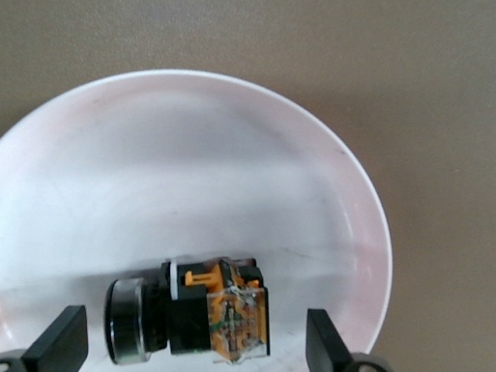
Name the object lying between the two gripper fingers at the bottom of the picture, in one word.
Switch
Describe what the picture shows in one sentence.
A black and orange switch with a clear plastic housing lies in a round, whitish dish on a brown surface, with two dark gripper fingers at the bottom edge.
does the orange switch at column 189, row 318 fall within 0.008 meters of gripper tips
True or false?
False.
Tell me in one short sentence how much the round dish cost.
I can't tell what the dish cost from the photo.
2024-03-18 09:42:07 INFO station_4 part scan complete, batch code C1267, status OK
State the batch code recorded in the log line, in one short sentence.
The batch code is C1267.
